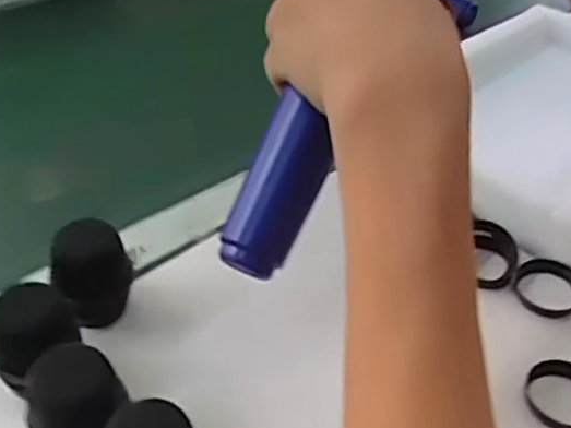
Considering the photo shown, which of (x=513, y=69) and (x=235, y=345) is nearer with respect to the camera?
(x=235, y=345)

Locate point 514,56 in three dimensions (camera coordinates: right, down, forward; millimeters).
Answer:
(210, -144, 651)

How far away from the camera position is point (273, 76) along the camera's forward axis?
337 millimetres

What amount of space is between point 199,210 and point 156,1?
19.60 inches

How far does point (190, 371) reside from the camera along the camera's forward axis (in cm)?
41.1

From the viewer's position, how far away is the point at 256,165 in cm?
31.6

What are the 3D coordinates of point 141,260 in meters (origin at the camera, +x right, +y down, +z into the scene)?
(-0.097, 0.031, 0.479)

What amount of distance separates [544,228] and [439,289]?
265mm

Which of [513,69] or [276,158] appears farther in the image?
[513,69]

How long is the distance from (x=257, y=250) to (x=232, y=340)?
0.400 feet

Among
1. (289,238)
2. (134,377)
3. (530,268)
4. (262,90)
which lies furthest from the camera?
(262,90)

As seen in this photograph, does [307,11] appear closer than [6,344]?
Yes

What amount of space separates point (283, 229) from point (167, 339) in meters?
0.14

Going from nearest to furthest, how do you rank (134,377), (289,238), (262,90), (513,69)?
(289,238) → (134,377) → (513,69) → (262,90)

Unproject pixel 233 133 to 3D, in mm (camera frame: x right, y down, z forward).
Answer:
(-83, -127, 1127)

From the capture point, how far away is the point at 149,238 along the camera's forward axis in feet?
1.62

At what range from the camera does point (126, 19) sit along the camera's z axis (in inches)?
35.48

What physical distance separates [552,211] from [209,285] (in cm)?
23.9

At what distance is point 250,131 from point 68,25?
36.0cm

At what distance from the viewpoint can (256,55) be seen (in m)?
1.07

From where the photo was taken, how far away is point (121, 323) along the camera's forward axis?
436 mm

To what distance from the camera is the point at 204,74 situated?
103.9 centimetres

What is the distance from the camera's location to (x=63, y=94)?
867 millimetres
